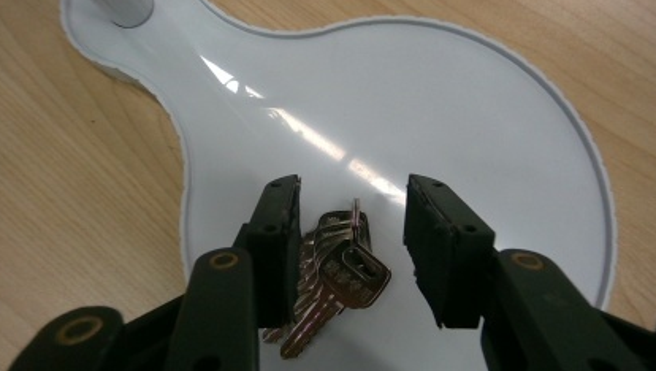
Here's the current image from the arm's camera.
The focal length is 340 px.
Determine the distance from the white tray located at (433,113) to the point at (266,172). Roughly is fine.

about 72mm

What's the depth to the point at (352,230)? Roughly is fine.

about 128mm

The white tray located at (433,113) is less than 60mm from camera, true?

no

